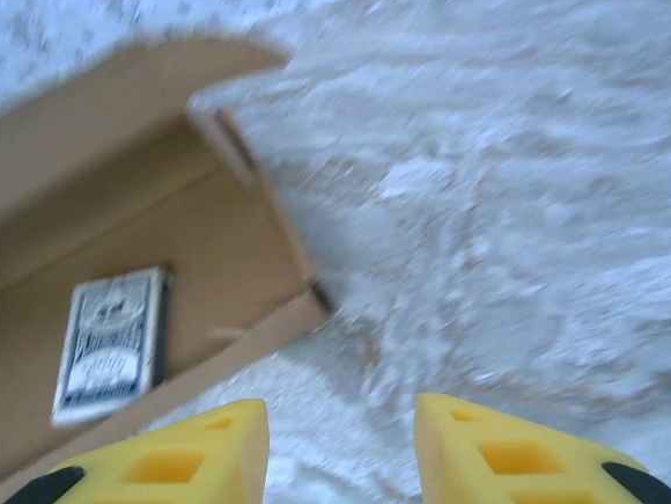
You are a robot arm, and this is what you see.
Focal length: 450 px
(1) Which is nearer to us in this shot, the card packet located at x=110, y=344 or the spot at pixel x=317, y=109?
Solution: the card packet located at x=110, y=344
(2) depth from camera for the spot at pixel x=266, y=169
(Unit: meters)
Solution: approximately 0.354 meters
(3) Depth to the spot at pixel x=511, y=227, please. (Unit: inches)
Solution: approximately 11.1 inches
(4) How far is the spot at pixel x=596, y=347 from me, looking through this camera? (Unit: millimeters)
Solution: approximately 239 millimeters
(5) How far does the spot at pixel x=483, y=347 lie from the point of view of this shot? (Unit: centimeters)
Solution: approximately 25.2 centimeters
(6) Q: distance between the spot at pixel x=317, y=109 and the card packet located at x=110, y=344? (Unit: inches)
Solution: approximately 9.2 inches
